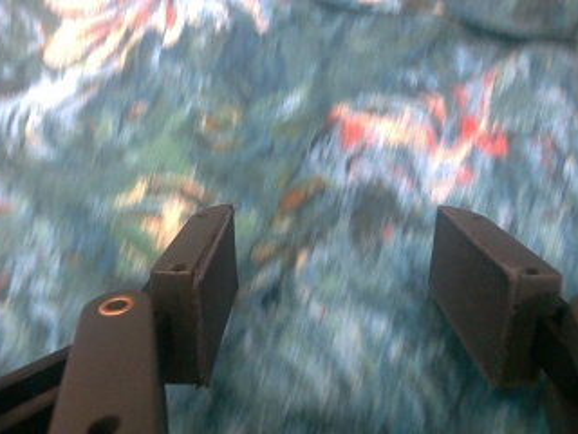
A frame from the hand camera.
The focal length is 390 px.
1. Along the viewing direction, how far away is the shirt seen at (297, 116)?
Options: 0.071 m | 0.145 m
0.145 m
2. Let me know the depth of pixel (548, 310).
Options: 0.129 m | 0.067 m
0.067 m
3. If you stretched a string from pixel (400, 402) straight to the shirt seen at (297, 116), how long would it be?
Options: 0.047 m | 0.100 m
0.100 m
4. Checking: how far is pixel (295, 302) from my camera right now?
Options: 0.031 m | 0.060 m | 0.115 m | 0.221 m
0.115 m
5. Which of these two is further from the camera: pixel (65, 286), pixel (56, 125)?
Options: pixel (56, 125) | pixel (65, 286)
pixel (56, 125)
